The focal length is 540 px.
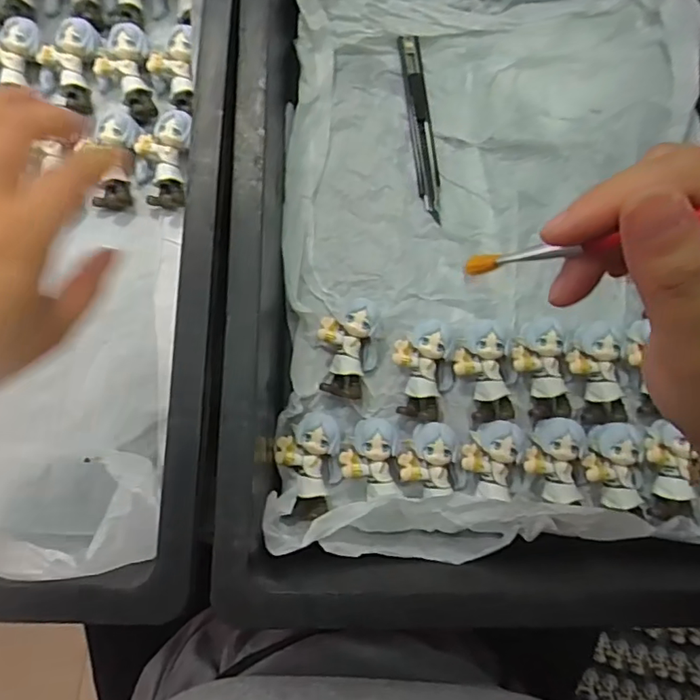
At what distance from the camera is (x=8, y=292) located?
20.6 centimetres

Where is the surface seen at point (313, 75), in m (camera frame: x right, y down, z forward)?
(-0.025, -0.188, 0.371)

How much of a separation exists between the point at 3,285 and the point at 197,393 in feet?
0.313

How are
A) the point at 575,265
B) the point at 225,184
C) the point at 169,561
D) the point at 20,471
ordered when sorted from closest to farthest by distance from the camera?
the point at 575,265 → the point at 169,561 → the point at 225,184 → the point at 20,471

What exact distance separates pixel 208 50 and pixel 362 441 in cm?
23.5

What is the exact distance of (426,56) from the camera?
0.387 m

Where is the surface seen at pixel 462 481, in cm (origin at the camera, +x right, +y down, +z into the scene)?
(7.0, 8.3, 33.9)

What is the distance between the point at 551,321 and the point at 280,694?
248mm

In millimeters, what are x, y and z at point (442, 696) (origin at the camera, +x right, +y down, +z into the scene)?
(41, 153, 239)

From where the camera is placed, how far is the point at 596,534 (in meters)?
0.306

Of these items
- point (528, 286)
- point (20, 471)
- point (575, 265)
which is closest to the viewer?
point (575, 265)

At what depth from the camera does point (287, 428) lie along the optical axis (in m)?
0.334

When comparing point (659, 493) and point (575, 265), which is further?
point (659, 493)

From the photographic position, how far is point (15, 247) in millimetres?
203

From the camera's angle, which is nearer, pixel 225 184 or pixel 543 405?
pixel 225 184

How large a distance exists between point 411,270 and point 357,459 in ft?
0.429

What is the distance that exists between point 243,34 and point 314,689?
32.9 centimetres

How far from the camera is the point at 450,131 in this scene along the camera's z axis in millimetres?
377

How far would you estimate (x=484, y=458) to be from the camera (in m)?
0.331

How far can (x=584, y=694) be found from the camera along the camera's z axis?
0.923 m

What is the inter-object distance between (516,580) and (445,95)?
0.317m

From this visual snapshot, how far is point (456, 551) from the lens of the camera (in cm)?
31.0
